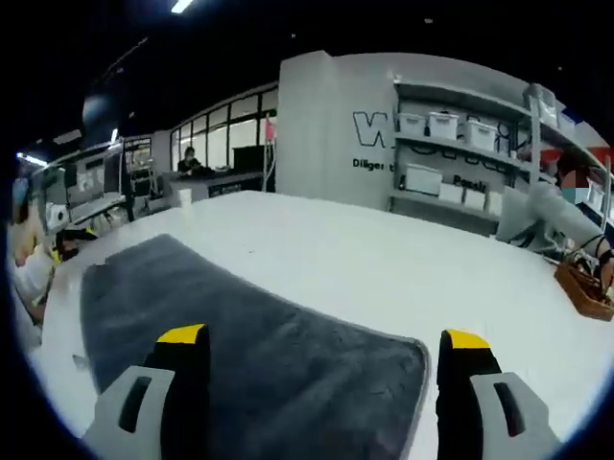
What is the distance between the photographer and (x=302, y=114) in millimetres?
2420

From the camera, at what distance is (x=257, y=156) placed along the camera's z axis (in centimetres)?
361.3

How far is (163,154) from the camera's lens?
17.020 feet

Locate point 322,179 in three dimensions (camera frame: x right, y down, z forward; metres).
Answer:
(0.064, -0.831, 2.703)

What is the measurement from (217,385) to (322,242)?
1.334 feet

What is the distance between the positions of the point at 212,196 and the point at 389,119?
2.351 m

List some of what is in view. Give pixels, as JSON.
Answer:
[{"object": "brown basket", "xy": [585, 290]}]

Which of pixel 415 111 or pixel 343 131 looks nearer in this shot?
pixel 415 111

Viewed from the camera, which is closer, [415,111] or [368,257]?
[368,257]

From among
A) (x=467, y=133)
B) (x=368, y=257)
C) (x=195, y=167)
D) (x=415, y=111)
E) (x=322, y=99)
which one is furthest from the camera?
(x=195, y=167)

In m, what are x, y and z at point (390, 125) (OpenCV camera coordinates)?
(0.884, -1.402, 2.070)

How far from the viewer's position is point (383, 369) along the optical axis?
0.592 feet

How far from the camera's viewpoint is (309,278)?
0.365m

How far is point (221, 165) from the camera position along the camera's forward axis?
4392 mm

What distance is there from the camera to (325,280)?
1.180 feet

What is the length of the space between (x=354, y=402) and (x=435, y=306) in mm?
222

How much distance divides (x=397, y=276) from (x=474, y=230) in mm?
2255

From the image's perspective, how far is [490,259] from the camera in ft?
1.477
